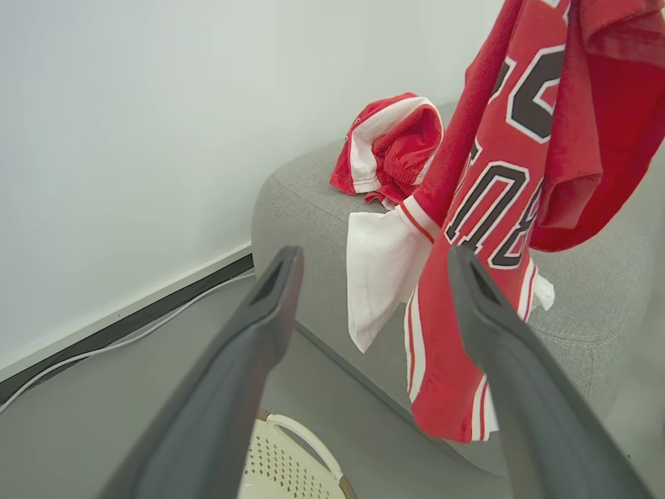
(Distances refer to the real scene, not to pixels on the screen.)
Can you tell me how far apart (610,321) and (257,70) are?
61.4 cm

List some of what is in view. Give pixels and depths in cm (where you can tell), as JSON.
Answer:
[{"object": "hanging jersey", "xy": [483, 204]}, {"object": "seat", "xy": [593, 293], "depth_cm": 34.7}]

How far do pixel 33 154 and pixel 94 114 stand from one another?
86mm

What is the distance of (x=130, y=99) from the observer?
0.50 metres

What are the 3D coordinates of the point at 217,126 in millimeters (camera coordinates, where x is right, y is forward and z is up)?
(-190, 615, 204)

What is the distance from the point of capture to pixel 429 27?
867 millimetres

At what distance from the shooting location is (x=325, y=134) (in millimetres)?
807

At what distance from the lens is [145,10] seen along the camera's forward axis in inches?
18.06

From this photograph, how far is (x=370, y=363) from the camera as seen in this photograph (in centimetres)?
48.7

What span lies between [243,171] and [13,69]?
35.3cm

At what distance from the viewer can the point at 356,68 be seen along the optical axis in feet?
2.51

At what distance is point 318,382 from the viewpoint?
2.001 ft

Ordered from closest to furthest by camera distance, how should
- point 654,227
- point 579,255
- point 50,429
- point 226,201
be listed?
point 579,255, point 654,227, point 50,429, point 226,201

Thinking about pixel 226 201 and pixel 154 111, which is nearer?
pixel 154 111

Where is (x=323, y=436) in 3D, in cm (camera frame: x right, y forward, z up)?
(-1.2, 54.0, -27.4)

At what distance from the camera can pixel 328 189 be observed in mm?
498

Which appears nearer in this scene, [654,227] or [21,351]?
[654,227]

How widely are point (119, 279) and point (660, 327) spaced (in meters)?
1.07
